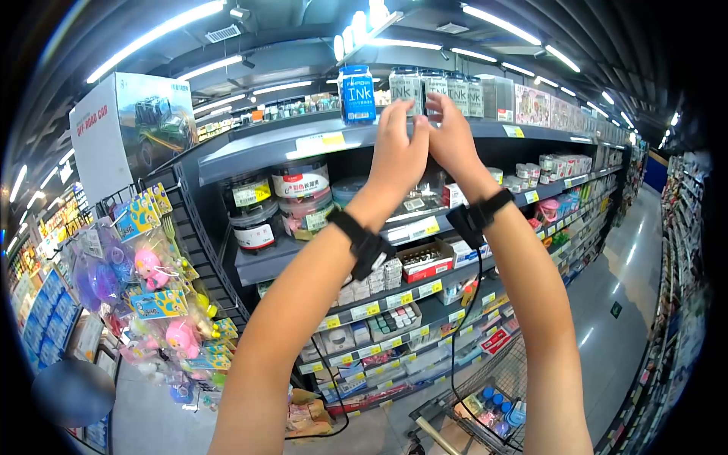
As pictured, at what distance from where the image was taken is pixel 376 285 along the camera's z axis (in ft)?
2.159

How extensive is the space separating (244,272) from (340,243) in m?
0.293

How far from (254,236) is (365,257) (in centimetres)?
27.0

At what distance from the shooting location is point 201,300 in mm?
357

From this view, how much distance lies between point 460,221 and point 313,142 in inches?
10.66

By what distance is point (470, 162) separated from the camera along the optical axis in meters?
0.270

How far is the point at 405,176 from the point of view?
10.89 inches

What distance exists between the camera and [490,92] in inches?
19.32

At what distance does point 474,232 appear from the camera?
310mm

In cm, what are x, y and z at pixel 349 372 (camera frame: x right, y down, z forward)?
(-5.1, 60.6, 86.0)

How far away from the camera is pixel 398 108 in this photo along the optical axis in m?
0.296

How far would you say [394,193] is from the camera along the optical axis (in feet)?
0.905

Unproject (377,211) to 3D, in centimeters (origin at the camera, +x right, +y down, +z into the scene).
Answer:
(1.9, -2.0, 27.3)

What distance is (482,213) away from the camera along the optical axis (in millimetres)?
264

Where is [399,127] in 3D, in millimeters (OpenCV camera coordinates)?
(49, -131, 279)
